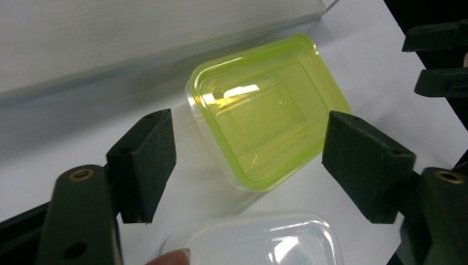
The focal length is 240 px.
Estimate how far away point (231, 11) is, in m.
0.261
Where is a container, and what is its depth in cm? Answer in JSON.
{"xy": [264, 93], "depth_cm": 26.8}
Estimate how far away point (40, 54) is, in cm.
17.2
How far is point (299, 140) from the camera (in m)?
0.272
